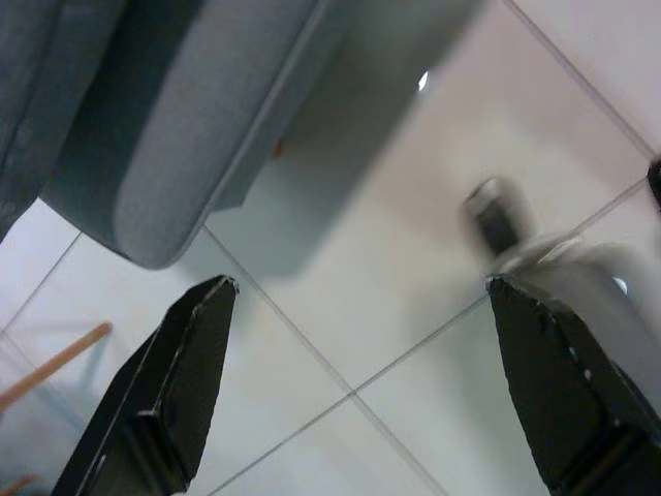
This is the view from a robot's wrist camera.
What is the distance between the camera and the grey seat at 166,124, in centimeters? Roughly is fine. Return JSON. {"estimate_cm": 30}
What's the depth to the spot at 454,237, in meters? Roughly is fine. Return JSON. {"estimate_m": 0.66}
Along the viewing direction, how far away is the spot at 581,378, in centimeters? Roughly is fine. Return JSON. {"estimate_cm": 7}
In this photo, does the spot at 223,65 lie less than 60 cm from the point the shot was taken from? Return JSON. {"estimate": true}
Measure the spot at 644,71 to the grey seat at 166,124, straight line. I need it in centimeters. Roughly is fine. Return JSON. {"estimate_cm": 62}
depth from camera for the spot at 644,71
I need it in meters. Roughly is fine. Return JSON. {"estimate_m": 0.56}
